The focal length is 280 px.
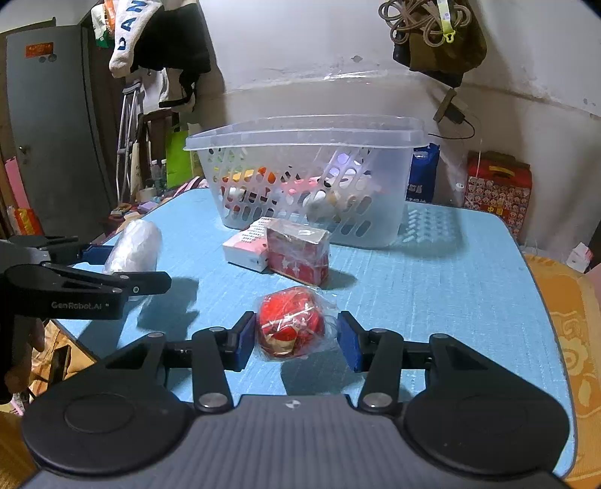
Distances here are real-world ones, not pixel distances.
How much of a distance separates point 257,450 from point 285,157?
263mm

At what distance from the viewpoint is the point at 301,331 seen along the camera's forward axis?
0.399 feet

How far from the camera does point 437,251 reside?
11.21 inches

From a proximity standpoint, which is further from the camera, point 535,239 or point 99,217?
point 99,217

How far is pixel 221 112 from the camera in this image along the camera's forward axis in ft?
3.854

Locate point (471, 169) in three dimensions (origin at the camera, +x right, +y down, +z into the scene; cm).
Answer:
(61.0, -28.6, 81.4)

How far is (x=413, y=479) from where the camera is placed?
0.105 feet

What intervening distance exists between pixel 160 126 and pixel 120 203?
1.769 feet

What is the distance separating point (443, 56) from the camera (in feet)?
1.776

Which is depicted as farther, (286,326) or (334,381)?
(334,381)

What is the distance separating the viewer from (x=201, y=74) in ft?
3.596

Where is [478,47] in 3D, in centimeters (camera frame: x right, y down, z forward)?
(49.2, -55.3, 48.5)

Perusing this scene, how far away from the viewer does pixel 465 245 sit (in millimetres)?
290

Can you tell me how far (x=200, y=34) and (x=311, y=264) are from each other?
1.295 meters

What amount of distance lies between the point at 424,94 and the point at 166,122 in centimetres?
126.8

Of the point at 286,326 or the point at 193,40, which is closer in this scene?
the point at 286,326

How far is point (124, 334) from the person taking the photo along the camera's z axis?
20.9 cm

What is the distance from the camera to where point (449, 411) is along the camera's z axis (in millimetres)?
46

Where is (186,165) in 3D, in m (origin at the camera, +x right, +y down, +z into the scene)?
(-0.495, -0.383, 1.139)

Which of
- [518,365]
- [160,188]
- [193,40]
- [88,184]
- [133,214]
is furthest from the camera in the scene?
[88,184]

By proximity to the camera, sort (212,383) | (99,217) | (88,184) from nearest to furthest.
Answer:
(212,383), (88,184), (99,217)

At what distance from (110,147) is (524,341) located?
2660 millimetres

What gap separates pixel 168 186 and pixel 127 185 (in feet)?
1.804
